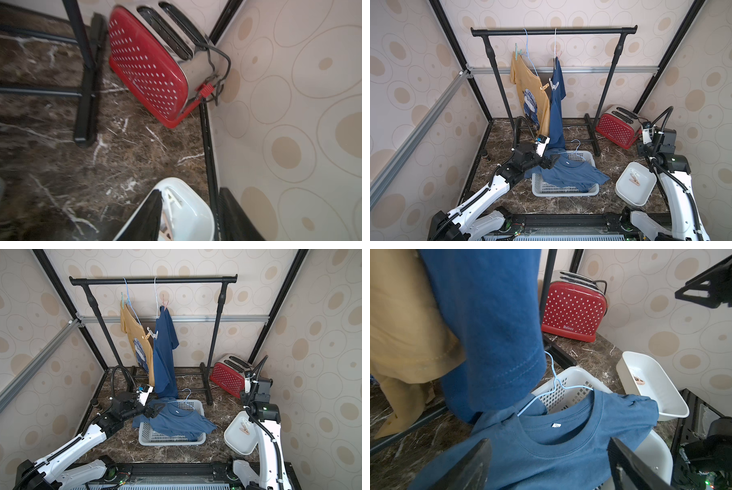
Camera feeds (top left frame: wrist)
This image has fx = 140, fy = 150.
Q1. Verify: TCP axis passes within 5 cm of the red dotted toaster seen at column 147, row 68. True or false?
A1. false

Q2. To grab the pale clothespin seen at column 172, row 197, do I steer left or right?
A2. left

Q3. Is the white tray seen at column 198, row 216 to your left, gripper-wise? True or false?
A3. false

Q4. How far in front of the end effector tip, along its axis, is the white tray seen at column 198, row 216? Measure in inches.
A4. approx. 5.6 in

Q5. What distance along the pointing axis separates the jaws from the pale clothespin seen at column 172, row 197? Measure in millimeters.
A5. approx. 159 mm

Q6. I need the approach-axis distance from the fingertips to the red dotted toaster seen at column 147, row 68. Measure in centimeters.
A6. approx. 24.7 cm

